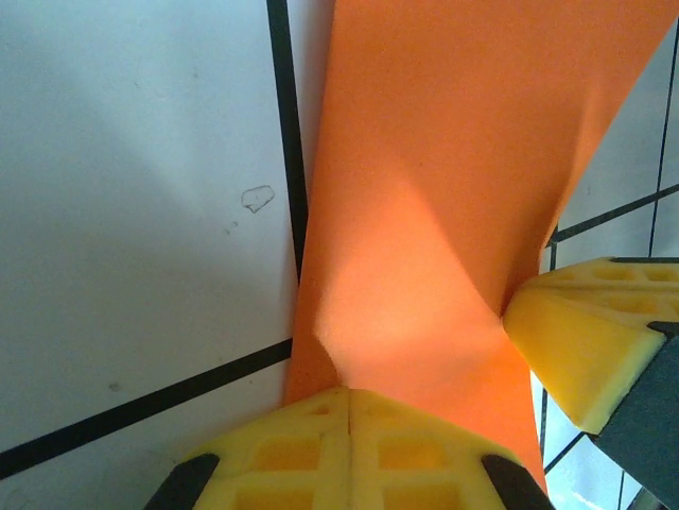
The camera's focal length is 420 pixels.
Camera distance of the point at (137, 147)?
around 6.1 centimetres
Compare the point at (646, 141) with the point at (336, 77): which one is closer to the camera?
the point at (336, 77)
I want to know how far the point at (539, 185) is from the point at (137, 147).
around 11.3 centimetres
Does the point at (111, 265) or the point at (539, 185) sit farther from the camera?
the point at (539, 185)
From where this photo was taken, how far away is the point at (226, 137)?
around 6.9 centimetres
So how far away from us is the point at (407, 408) in this picture?
around 8.0 centimetres
